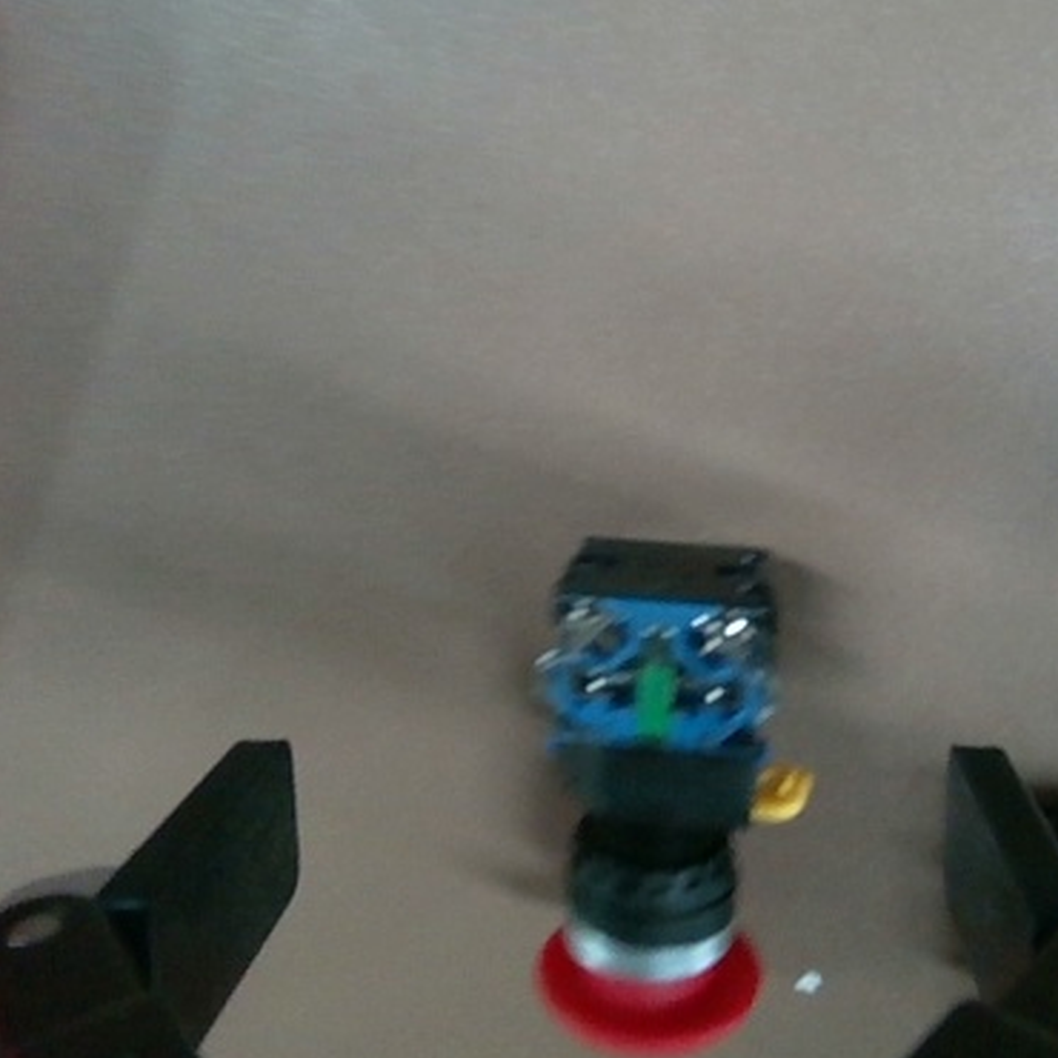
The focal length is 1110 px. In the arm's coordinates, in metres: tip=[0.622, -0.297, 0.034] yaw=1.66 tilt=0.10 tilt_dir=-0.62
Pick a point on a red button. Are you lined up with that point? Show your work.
Red button: at (659, 799)
Where the gripper would land: (629, 785)
Offset right in the picture ≈ 0.004 m
Offset up in the picture ≈ -0.002 m
Picture right, in the arm's axes = (cos(yaw), sin(yaw)) = (cos(1.66), sin(1.66)) = (-0.089, 0.996)
Picture up, in the arm's axes = (-sin(yaw), cos(yaw)) = (-0.996, -0.089)
Move = offset right × picture right + offset up × picture up = 0.004 × (-0.089, 0.996) + (-0.002) × (-0.996, -0.089) = (0.002, 0.004) m
Goal = tip + move = (0.622, -0.297) + (0.002, 0.004) = (0.624, -0.293) m
Length of the move = √(0.002² + 0.004²) = 0.004 m
Lined up (within 0.02 m)? 0.004 < 0.02, so yes
